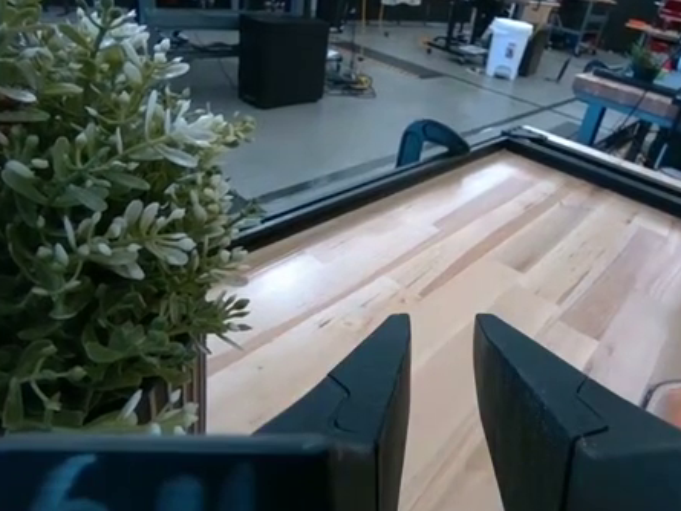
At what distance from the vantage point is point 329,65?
4.308 meters

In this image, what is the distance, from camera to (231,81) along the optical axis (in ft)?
12.567

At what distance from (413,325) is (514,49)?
5273 mm

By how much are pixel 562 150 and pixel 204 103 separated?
3047 millimetres

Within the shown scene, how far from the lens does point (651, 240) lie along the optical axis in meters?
0.561

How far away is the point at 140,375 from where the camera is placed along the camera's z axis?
0.126 m

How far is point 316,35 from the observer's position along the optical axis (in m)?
3.412

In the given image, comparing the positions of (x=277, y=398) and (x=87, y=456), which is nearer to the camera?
(x=87, y=456)

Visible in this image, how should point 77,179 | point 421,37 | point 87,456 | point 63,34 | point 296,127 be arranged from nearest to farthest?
1. point 87,456
2. point 77,179
3. point 63,34
4. point 296,127
5. point 421,37

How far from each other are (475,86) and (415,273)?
4.975 meters

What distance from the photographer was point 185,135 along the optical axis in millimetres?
135

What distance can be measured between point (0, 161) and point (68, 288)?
35mm

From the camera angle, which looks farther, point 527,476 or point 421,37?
point 421,37

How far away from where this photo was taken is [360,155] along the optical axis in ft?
9.894

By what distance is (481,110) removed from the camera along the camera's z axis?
4.227 metres

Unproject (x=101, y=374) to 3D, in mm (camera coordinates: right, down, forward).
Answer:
(-55, 28, 122)

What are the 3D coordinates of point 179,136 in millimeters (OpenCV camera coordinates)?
(-41, -31, 134)

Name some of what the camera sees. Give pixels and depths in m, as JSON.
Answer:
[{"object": "potted plant", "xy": [48, 218], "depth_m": 0.123}]
